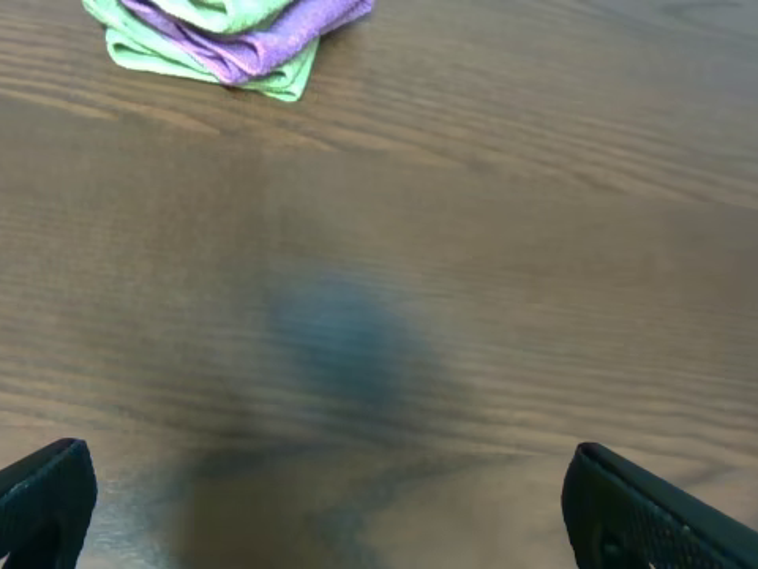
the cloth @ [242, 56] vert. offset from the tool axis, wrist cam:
up: 6.1 cm
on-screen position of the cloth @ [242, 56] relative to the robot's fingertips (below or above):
above
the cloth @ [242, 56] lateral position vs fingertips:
left: 4.7 cm
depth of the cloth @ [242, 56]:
29.3 cm
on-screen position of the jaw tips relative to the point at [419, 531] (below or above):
above
